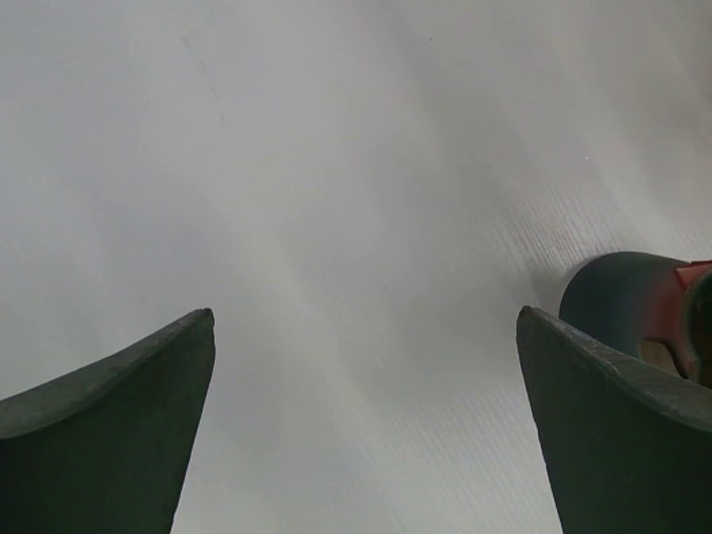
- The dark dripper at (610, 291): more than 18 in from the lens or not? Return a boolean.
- false
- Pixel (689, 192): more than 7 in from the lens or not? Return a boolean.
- true
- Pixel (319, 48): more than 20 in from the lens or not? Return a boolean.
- false
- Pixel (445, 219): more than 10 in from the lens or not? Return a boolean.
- true
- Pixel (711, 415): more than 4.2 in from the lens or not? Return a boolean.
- false
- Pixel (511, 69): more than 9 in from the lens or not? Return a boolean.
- true
